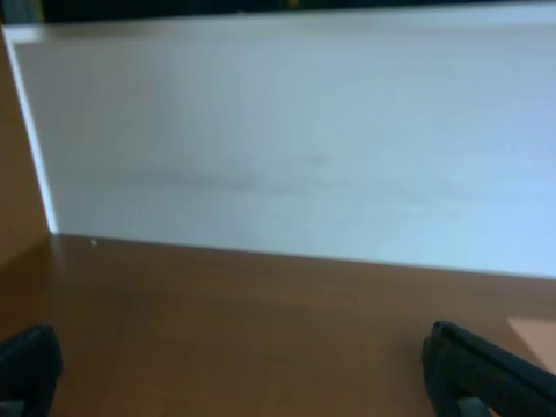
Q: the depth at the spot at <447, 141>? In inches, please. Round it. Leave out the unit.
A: 23
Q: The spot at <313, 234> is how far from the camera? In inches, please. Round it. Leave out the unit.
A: 26
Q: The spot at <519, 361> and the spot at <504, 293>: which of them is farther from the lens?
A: spot at <504, 293>
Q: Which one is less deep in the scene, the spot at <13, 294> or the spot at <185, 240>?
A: spot at <13, 294>
